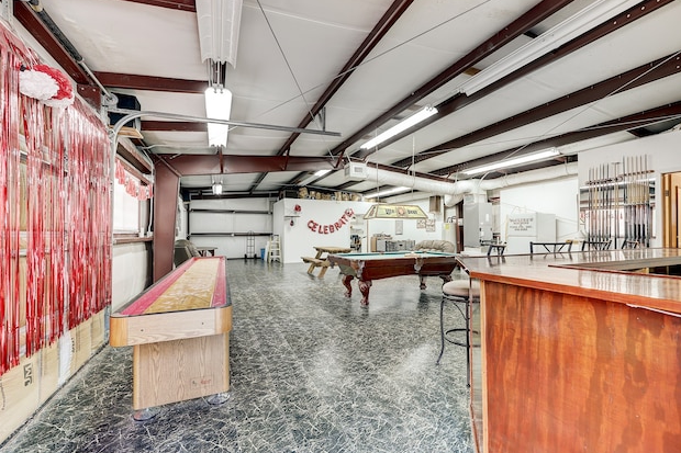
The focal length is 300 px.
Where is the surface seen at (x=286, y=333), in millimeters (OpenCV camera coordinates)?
(-651, 1293, 3641)

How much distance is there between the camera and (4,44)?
166cm

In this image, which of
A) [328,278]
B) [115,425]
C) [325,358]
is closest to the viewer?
[115,425]

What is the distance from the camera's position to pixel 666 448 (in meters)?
0.90

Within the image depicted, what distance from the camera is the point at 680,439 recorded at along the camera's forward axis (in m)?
0.88

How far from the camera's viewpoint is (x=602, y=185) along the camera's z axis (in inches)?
222

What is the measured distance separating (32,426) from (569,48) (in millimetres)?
5149

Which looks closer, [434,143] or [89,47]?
[89,47]

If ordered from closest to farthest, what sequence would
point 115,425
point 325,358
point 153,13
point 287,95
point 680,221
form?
1. point 115,425
2. point 153,13
3. point 325,358
4. point 287,95
5. point 680,221

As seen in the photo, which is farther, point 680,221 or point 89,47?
point 680,221

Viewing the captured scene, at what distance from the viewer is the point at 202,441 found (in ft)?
5.86

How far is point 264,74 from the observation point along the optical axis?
3466 mm

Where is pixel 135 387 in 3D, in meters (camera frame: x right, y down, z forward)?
(-1.36, 1.07, 2.02)

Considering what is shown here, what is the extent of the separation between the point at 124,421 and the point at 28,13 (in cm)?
284

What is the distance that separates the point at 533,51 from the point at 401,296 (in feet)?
13.7

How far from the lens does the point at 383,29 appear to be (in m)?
2.54

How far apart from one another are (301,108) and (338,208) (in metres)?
8.06

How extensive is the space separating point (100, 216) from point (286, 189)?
9152 mm

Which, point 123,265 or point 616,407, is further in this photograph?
point 123,265

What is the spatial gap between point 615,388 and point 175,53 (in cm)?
380

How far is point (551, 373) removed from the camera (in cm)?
122

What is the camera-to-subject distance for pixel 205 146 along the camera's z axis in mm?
6147

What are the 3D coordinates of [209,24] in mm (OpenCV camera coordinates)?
(-933, -1436, 2181)
